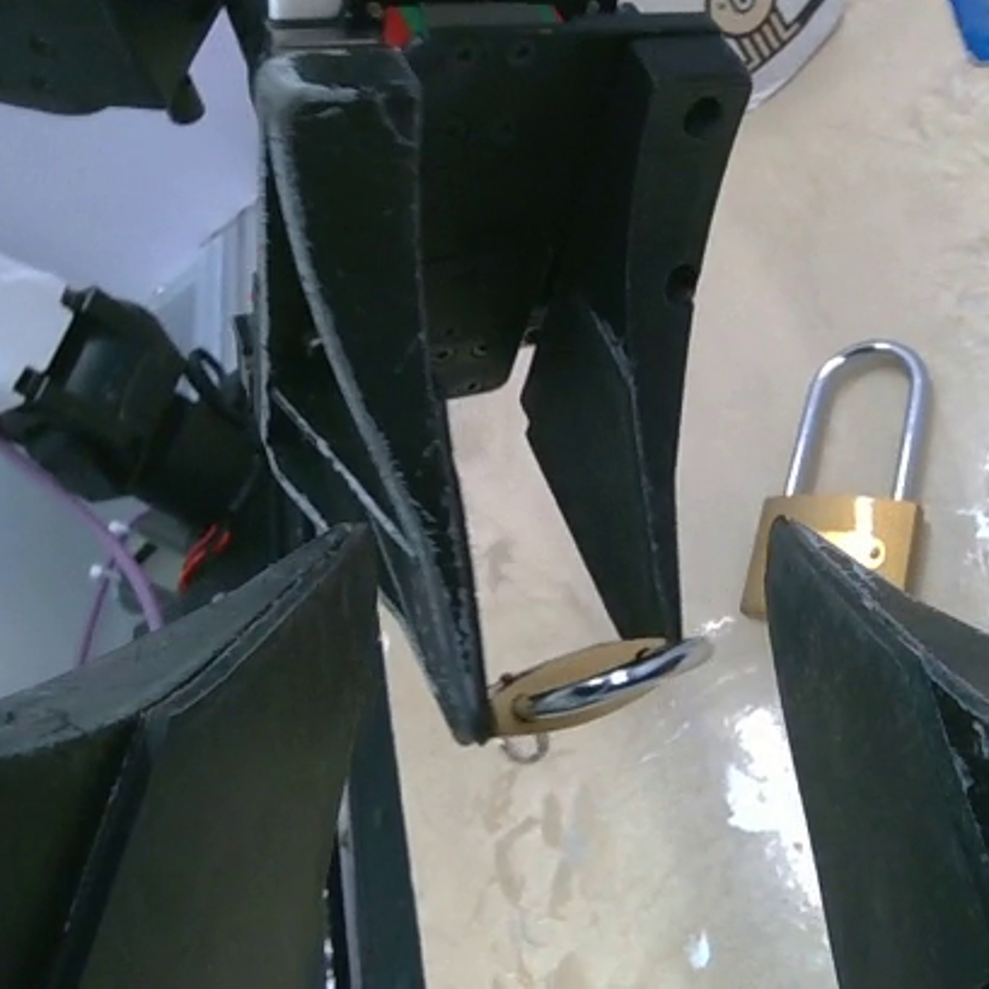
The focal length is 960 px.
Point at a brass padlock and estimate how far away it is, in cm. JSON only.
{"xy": [871, 528], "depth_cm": 32.1}
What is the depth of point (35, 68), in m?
0.227
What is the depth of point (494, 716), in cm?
17.2
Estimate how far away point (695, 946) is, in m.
0.299
